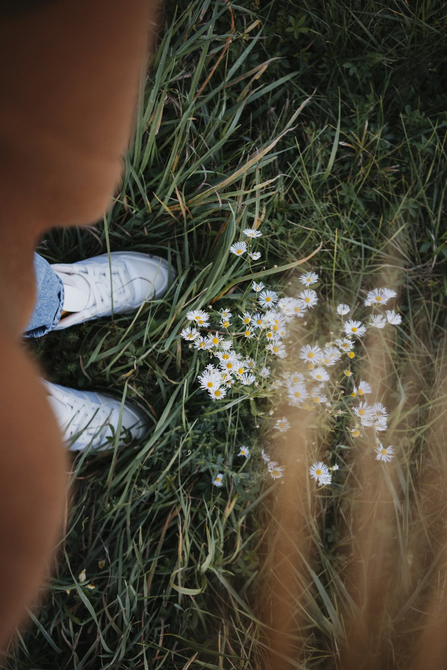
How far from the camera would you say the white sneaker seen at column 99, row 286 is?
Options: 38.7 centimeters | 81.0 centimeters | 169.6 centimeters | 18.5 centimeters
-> 81.0 centimeters
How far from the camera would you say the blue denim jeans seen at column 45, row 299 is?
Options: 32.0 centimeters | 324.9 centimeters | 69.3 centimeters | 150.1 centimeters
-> 69.3 centimeters
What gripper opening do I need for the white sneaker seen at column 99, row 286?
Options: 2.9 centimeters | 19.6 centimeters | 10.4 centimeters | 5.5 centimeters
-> 10.4 centimeters
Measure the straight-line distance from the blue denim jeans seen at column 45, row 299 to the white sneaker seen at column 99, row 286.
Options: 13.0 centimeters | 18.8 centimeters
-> 13.0 centimeters
